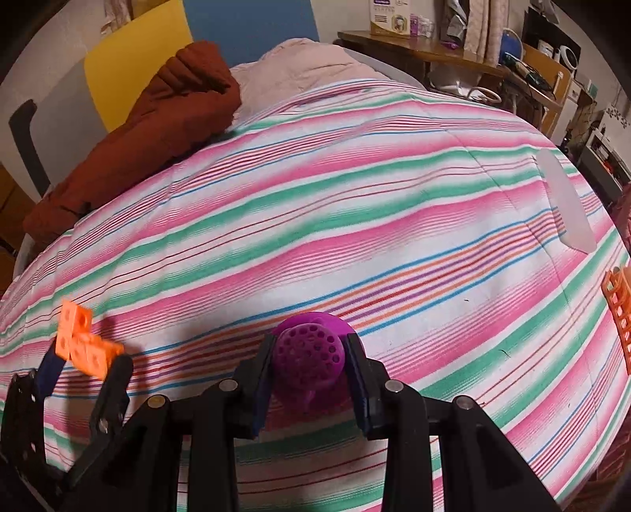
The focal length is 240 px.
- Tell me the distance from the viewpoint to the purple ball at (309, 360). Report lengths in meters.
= 0.096
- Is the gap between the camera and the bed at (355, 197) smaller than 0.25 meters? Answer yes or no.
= yes
